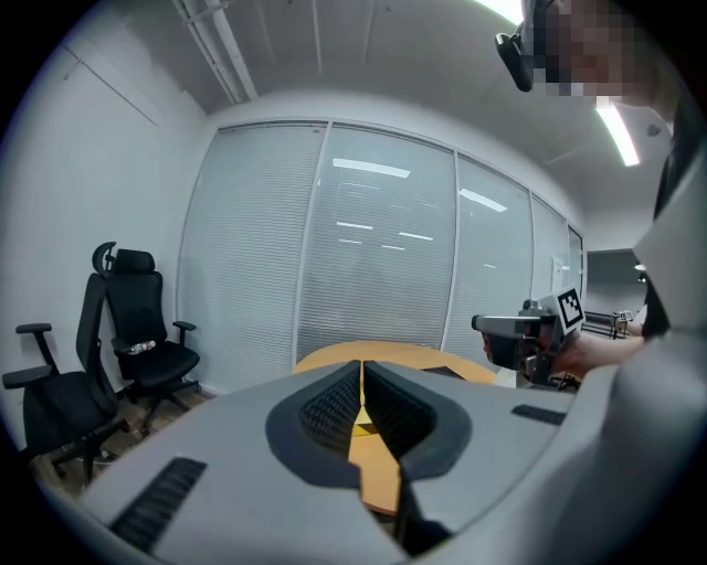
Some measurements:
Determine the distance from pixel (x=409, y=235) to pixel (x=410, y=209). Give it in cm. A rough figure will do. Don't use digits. twenty centimetres
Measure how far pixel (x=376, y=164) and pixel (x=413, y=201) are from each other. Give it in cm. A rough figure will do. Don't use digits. thirty-nine centimetres
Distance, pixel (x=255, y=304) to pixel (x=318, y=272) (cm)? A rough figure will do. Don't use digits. fifty-one centimetres
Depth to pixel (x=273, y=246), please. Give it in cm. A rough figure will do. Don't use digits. one hundred six centimetres
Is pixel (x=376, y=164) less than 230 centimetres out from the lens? yes
